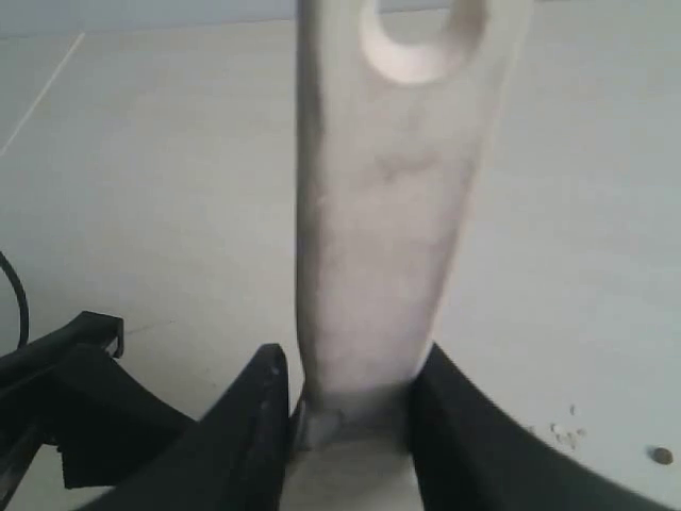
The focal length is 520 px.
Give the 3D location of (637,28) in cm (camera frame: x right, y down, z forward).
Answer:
(21.0, -14.5, 37.1)

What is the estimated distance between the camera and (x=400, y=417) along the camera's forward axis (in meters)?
0.113

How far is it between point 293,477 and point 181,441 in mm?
43

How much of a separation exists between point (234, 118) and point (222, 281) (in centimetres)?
17.7

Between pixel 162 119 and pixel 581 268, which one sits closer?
pixel 581 268

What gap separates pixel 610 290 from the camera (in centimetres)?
29.8

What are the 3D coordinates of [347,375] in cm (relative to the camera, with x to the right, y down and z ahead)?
(0.2, 2.9, 10.9)

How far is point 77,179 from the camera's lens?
575mm

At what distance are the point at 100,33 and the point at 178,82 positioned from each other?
22.4 cm

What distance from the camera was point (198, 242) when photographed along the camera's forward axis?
0.453 metres

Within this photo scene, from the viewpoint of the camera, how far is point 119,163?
0.557m

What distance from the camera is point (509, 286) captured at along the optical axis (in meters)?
0.322

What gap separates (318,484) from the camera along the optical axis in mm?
117

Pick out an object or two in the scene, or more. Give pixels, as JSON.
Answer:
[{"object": "wooden handle", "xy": [383, 193]}]

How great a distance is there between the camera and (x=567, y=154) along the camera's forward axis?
1.141 feet

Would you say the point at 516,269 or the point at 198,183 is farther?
the point at 198,183

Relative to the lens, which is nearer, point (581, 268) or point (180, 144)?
point (581, 268)

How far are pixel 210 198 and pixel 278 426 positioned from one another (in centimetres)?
38.3
